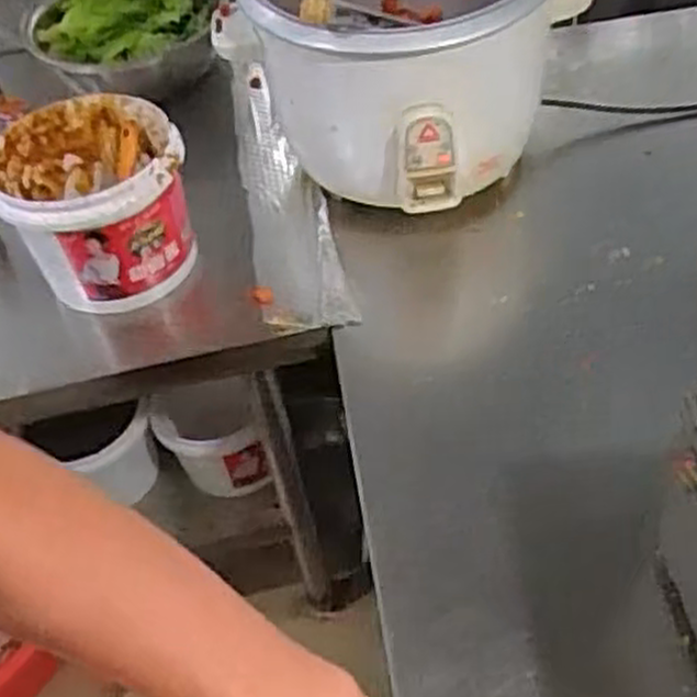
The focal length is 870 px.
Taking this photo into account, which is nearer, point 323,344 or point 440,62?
point 440,62

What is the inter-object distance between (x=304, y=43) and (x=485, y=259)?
0.973ft

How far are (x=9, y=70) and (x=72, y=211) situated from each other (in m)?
0.538

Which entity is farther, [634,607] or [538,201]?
[538,201]

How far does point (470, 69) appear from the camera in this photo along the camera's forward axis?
81.5 cm

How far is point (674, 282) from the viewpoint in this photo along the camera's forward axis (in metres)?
0.864

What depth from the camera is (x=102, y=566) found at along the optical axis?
16.27 inches

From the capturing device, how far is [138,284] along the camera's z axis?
0.909m

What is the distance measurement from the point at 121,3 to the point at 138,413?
574mm

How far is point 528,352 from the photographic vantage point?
2.870 ft

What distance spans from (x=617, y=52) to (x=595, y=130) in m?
0.261

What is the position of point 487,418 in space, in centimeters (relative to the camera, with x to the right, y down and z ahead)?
(13.5, 6.7, 83.8)

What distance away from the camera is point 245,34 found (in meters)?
0.907

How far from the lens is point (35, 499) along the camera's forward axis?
0.411 m

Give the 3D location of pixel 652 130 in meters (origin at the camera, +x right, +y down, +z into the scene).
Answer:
(0.362, -0.261, 1.020)

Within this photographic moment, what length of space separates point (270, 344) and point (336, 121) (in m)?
0.243

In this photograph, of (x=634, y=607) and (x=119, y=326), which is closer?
(x=634, y=607)

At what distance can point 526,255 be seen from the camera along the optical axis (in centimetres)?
92.5

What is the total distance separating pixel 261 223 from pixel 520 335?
0.351 meters

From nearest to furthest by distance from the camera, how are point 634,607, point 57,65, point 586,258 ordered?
point 634,607
point 586,258
point 57,65

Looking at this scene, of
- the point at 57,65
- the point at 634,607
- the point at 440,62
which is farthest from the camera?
the point at 57,65

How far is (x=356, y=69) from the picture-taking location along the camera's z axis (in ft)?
2.742

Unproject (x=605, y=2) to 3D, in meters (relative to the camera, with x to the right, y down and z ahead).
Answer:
(0.451, -0.608, 1.502)
